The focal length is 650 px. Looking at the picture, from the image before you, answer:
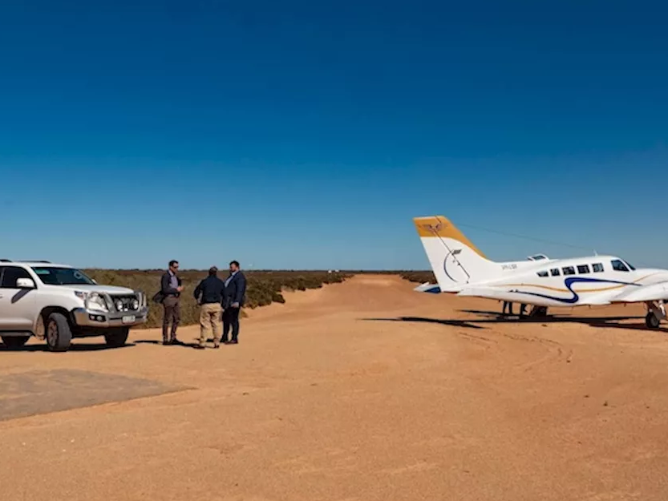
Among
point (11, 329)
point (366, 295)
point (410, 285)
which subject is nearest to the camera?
point (11, 329)

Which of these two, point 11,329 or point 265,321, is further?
point 265,321

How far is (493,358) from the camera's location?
14.5 m

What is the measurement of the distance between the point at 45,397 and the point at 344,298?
1386 inches

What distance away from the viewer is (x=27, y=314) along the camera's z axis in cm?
1535

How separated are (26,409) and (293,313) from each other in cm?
2245

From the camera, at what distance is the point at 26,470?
6.29 m

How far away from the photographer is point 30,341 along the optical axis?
727 inches

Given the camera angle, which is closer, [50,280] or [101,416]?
[101,416]

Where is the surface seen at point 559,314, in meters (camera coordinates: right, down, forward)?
(10.93, 3.12, 30.74)

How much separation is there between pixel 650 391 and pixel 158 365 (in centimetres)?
921

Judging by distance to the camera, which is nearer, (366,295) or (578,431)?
(578,431)

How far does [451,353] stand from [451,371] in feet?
8.53

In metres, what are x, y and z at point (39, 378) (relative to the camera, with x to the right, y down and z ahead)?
(-5.04, 2.21, 11.42)

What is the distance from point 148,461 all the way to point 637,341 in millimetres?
15755

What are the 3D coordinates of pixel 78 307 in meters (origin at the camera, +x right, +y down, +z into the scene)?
(-5.78, 1.30, 15.02)

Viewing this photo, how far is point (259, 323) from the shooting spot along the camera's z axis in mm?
25178

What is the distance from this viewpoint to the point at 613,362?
1381cm

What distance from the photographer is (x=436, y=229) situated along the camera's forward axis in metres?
23.4

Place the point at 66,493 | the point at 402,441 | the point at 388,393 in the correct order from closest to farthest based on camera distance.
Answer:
the point at 66,493, the point at 402,441, the point at 388,393

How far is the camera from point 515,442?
7.39 metres

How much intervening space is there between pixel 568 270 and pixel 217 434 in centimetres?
1793

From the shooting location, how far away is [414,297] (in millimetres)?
46836
